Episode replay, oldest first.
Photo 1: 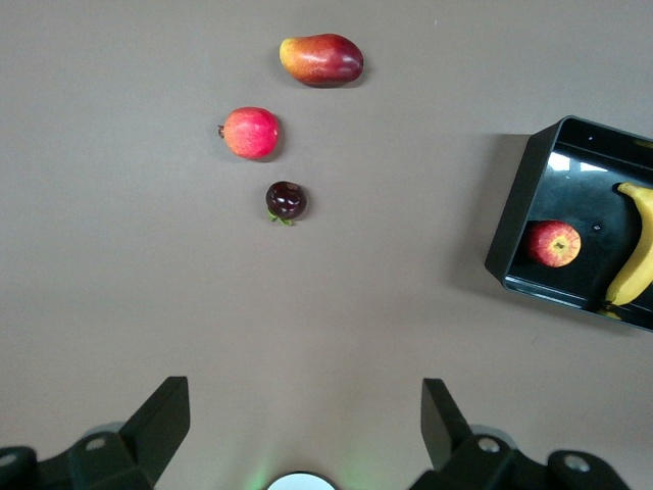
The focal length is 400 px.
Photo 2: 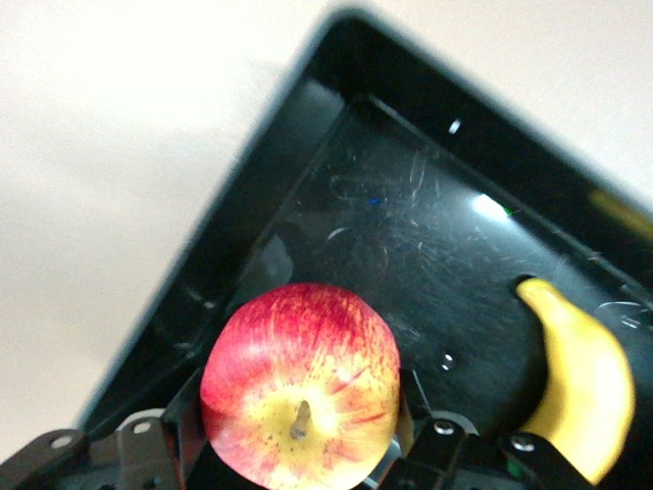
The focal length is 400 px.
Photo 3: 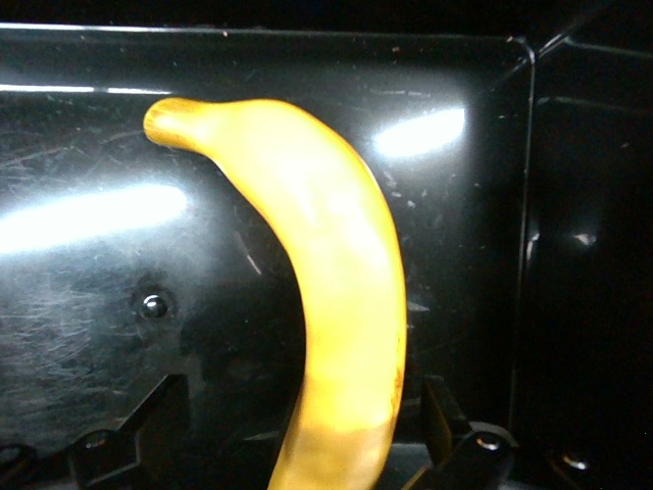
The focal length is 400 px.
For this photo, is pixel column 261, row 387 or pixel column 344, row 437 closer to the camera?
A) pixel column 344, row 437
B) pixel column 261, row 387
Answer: A)
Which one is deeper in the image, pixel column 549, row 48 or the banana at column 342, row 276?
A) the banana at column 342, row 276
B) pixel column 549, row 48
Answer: B)
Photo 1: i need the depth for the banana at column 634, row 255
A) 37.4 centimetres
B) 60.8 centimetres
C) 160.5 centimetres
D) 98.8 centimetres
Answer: B)
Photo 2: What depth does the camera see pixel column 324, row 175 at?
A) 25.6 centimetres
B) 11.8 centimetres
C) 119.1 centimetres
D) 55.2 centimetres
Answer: A)
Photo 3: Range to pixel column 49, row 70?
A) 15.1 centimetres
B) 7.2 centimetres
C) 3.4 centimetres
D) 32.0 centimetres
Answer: A)
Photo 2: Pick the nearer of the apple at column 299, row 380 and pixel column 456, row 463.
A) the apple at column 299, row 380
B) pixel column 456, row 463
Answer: B)
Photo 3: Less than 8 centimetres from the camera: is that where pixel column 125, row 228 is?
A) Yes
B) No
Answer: B)
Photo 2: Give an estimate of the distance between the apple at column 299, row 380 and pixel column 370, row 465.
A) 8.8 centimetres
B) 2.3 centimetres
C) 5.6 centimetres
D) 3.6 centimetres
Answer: D)
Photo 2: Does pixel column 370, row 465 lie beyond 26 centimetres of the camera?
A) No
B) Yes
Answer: A)
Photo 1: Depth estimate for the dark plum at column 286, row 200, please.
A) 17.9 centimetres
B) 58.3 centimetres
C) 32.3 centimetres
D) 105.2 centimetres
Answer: B)
